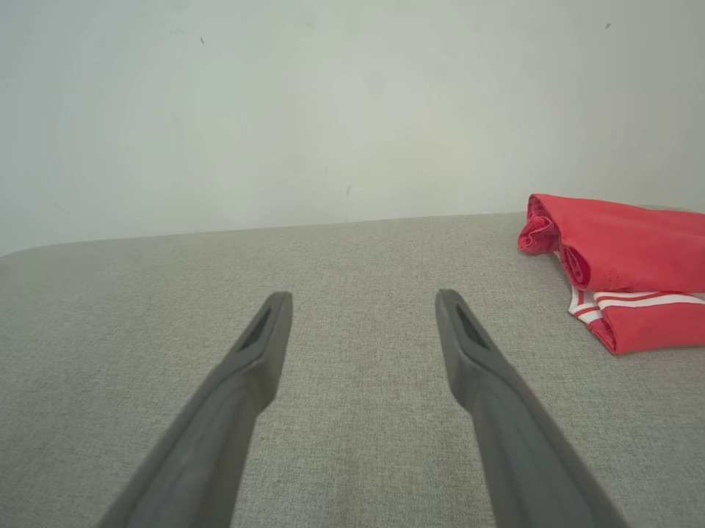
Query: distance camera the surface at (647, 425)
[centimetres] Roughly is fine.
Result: About 17 cm.
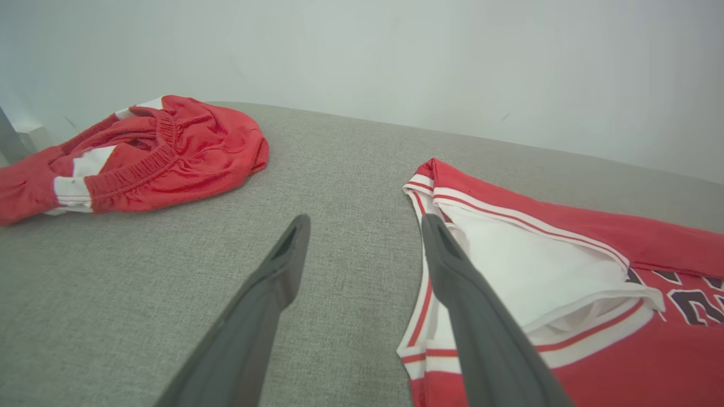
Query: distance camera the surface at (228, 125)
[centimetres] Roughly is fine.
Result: About 31 cm.
